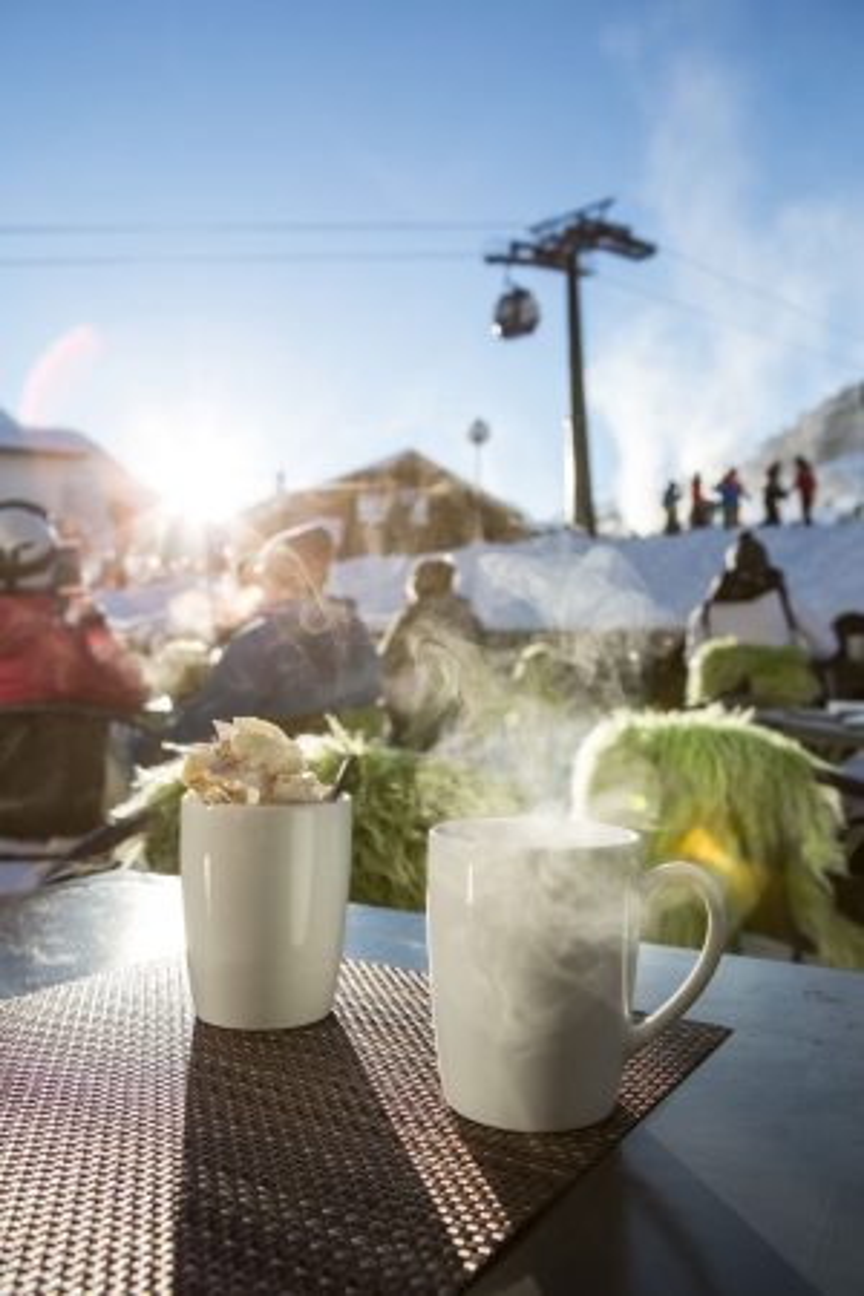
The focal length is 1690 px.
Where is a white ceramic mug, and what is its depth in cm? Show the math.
Pixel: (545, 966)
Edge pixels: (528, 1130), (560, 822)
Apparent size = sqrt((560 - 528)^2 + (1130 - 822)^2) = 310 px
Actual size ≈ 10.5 cm
Depth = focal length * actual size / apparent size = 1690 * 10.5 / 310 = 57.2 cm
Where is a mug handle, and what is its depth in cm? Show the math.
Pixel: (704, 960)
Edge pixels: (637, 1052), (695, 865)
Apparent size = sqrt((695 - 637)^2 + (1052 - 865)^2) = 196 px
Actual size ≈ 6.8 cm
Depth = focal length * actual size / apparent size = 1690 * 6.8 / 196 = 58.6 cm
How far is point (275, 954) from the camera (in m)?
0.629
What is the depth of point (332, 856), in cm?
64.0
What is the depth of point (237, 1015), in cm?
63.2
